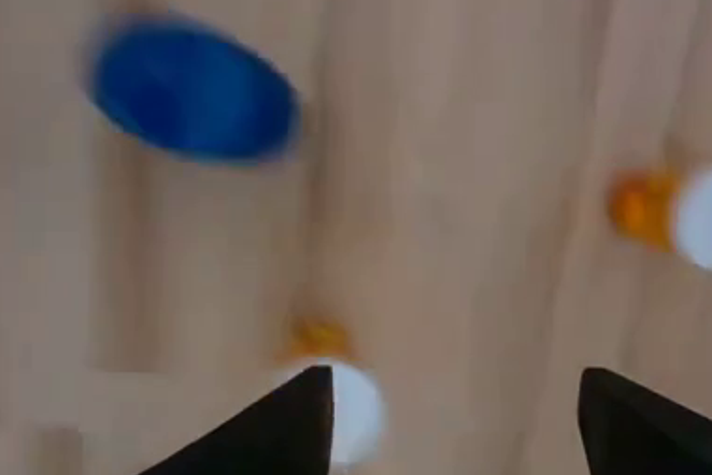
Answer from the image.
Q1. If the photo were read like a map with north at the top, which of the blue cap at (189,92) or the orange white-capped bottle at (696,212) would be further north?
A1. The blue cap

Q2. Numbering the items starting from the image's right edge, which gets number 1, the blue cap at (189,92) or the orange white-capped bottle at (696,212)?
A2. The orange white-capped bottle

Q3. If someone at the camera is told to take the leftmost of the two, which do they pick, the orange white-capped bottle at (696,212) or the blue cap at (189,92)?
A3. The blue cap

